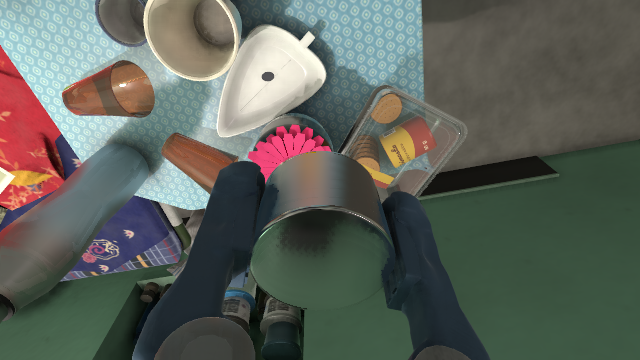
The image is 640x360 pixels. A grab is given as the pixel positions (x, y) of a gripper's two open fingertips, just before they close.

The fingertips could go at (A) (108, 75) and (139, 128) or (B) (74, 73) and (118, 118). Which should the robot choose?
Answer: B

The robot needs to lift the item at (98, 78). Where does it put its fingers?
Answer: [[84, 66], [117, 120]]

